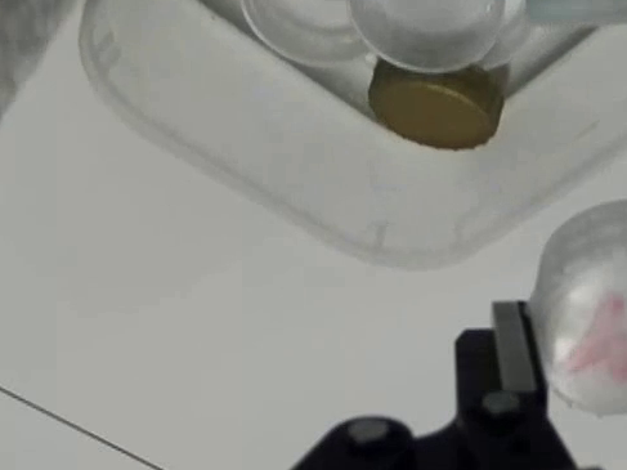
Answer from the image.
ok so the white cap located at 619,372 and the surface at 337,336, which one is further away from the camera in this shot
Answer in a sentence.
Ranking the white cap located at 619,372 and the surface at 337,336 by depth, the farther comes out as the surface at 337,336.
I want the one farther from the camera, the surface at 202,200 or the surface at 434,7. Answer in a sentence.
Out of the surface at 202,200 and the surface at 434,7, the one further from the camera is the surface at 202,200.
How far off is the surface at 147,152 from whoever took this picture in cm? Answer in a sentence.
The surface at 147,152 lies at roughly 32.4 cm from the camera.
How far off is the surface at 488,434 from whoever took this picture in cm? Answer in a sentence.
From the viewpoint of this photo, the surface at 488,434 is 11.8 cm away.
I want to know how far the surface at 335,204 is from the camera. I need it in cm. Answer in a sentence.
The scene depth at the surface at 335,204 is 29.2 cm.
